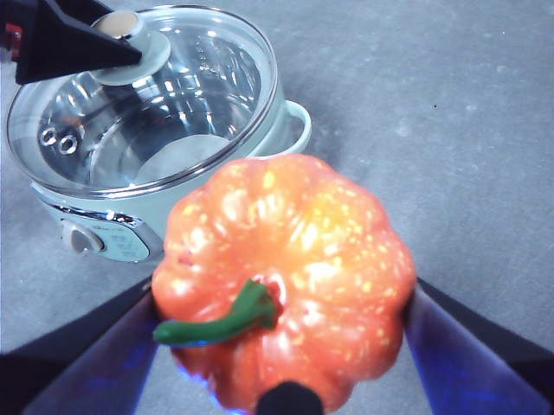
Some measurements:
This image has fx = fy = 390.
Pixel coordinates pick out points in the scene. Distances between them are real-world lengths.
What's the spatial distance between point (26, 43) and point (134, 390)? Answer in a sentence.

It's about 29.9 centimeters.

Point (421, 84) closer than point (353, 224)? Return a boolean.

false

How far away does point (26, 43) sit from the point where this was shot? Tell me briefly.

About 26.7 centimeters.

